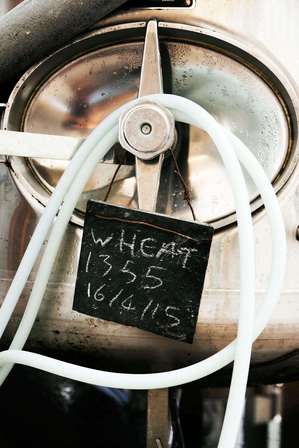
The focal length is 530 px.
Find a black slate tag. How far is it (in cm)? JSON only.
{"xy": [142, 269], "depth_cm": 76.8}
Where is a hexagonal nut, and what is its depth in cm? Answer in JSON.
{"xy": [146, 129], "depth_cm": 73.7}
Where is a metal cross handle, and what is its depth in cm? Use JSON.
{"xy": [148, 123], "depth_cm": 73.4}
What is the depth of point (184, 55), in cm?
85.1
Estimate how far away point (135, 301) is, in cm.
77.8
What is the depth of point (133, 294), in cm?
77.6
